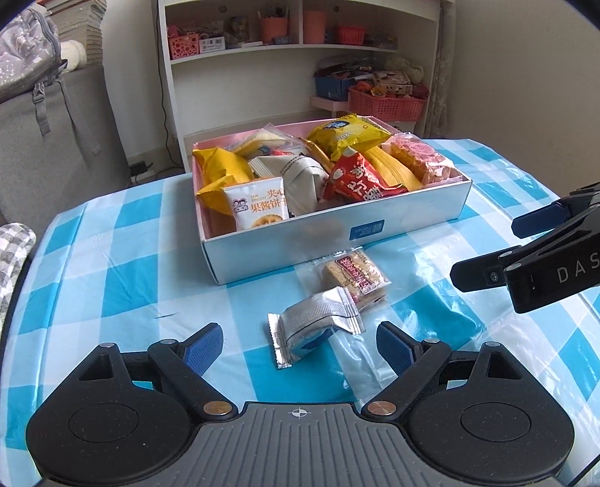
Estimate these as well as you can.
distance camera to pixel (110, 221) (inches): 10.4
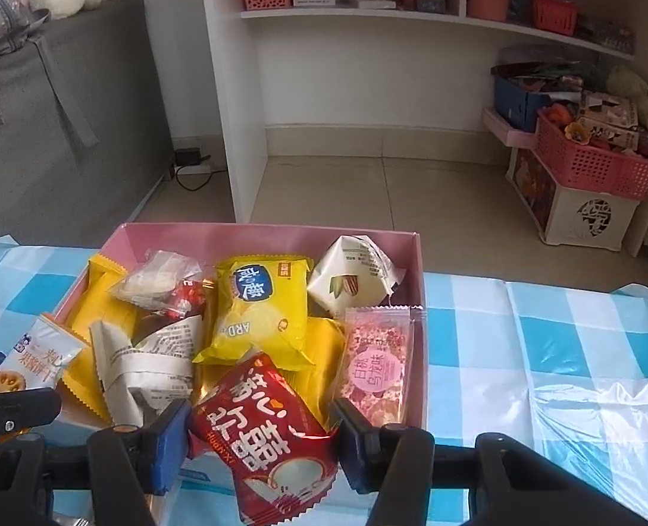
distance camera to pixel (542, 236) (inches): 38.3
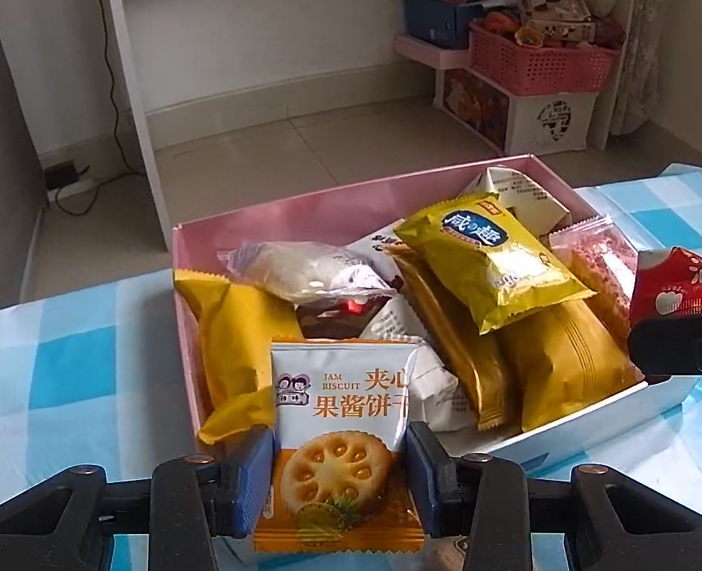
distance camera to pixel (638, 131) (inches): 43.6
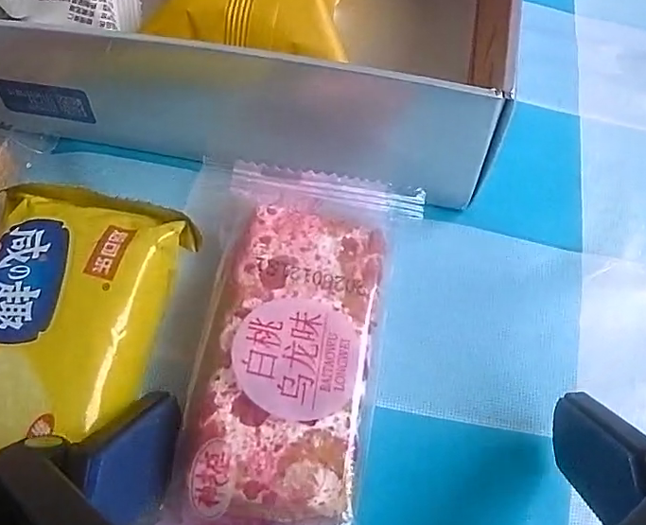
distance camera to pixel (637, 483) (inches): 3.9
